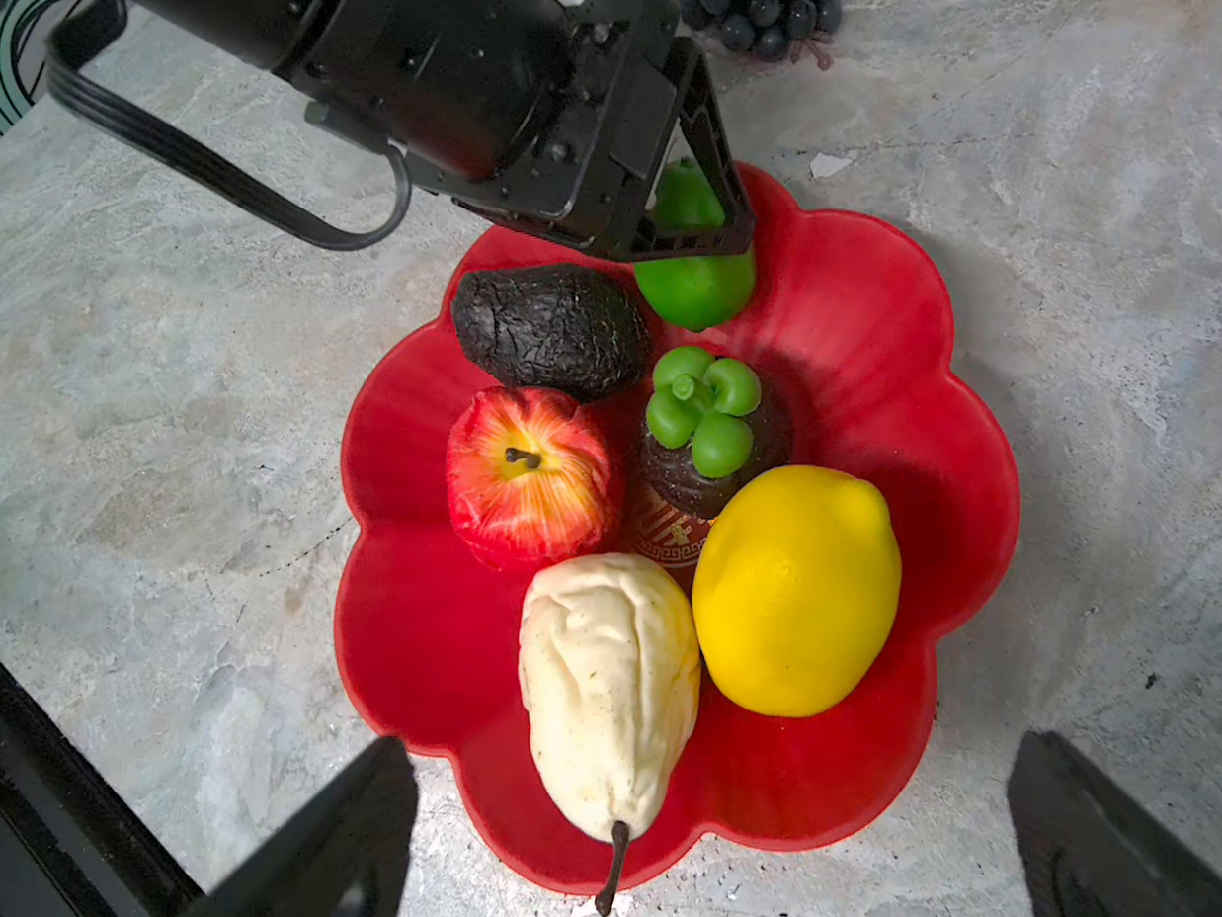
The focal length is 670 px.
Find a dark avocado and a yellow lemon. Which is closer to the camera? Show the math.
Dark avocado: pixel (550, 331), depth: about 26.4 cm
Yellow lemon: pixel (797, 591), depth: about 19.7 cm
Depths: 19.7 < 26.4
Closer: yellow lemon
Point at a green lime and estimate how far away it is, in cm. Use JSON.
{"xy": [695, 291], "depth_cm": 25.8}
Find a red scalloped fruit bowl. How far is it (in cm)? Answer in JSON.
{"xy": [865, 299], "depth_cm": 27.3}
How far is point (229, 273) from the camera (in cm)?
38.8
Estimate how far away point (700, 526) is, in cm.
27.8
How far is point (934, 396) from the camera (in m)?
0.244
